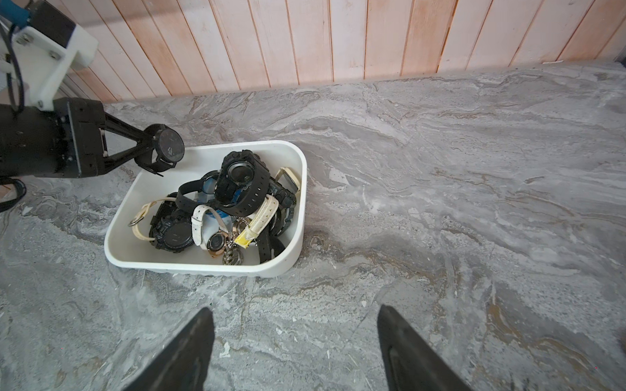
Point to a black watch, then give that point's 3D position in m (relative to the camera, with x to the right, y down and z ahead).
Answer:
[169,149], at (-0.171, -0.052, 0.259)

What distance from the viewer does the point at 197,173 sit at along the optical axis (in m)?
0.358

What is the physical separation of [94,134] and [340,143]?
30.7 centimetres

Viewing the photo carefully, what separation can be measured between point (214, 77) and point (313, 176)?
36.7 cm

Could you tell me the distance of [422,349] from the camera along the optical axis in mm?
73

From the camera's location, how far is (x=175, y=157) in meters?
0.266

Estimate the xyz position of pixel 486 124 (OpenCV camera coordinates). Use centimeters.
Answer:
(25.8, -9.9, 35.7)

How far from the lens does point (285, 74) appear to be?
0.491 metres

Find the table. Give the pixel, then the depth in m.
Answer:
(444, 201), 0.303 m

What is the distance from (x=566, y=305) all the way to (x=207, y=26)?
647mm

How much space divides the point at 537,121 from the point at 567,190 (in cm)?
11.1

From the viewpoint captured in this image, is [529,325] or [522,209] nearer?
[529,325]

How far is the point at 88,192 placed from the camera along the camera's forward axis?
0.411 m

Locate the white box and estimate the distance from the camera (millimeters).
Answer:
[197,266], 227 millimeters

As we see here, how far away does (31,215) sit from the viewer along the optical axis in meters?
0.400

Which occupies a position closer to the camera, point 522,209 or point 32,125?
point 32,125

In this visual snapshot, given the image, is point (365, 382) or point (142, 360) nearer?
point (365, 382)

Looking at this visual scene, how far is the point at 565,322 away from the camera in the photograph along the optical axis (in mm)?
227

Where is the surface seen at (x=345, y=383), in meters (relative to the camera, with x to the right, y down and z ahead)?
(0.030, 0.165, 0.222)

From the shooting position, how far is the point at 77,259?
0.335m
